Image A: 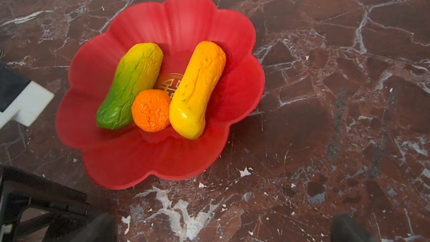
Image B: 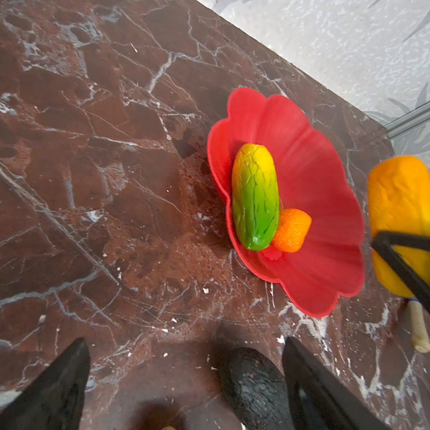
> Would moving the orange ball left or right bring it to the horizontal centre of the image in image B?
left
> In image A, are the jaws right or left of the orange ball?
right
